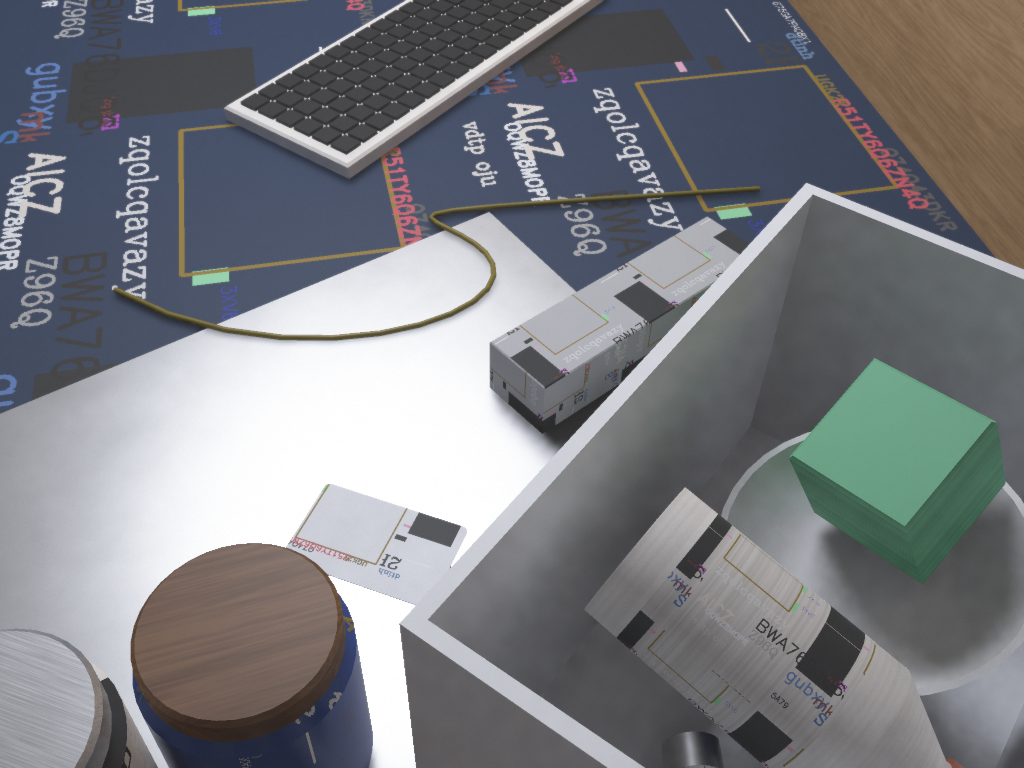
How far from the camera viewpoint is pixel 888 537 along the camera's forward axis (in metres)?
0.413

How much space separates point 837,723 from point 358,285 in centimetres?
45.6

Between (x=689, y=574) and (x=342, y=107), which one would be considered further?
(x=342, y=107)

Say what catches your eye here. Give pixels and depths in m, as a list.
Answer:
- keyboard (396, 76): 0.865 m

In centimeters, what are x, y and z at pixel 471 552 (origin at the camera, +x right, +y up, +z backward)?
(-1.4, -5.7, -36.5)

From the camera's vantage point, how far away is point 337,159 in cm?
79.1

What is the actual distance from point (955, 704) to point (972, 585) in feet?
0.341

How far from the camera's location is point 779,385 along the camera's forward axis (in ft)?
1.953

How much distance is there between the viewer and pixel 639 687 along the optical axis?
0.513m

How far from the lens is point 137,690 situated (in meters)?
0.413

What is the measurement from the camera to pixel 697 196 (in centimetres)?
78.9

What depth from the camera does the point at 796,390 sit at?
1.935 ft

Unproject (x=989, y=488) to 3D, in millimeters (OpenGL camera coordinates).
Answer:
(191, -42, -427)

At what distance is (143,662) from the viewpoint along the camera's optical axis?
0.401 meters

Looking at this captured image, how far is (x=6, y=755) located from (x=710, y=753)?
0.281 metres

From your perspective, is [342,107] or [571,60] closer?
[342,107]

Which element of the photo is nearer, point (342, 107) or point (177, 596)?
point (177, 596)

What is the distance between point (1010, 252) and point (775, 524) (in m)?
0.584
